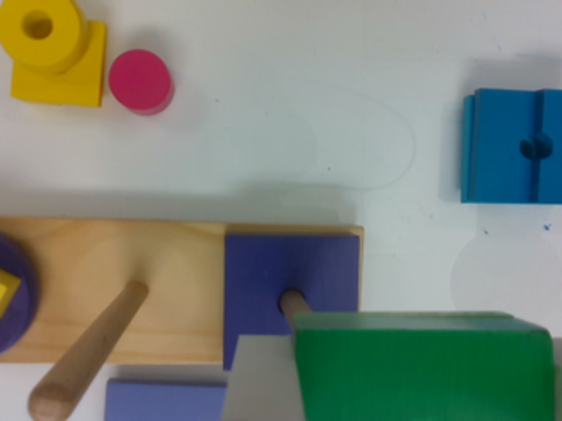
> the depth at the spot at pixel (69, 358)?
A. 7.6 inches
B. 16.0 inches
A.
> Range to the spot at pixel (524, 149)?
A. 24.3 inches
B. 13.3 inches
C. 7.3 inches
D. 4.0 inches
B.
> i need the depth for the spot at pixel (236, 128)
A. 13.5 inches
B. 27.5 inches
C. 6.6 inches
A.
> Guess how far the spot at pixel (36, 190) is from the lens.
A. 6.5 inches
B. 13.2 inches
B.
> How much is the distance from the spot at pixel (367, 183) to the spot at pixel (69, 358)?
A. 39.4 inches
B. 8.6 inches
C. 4.0 inches
D. 18.4 inches
B.
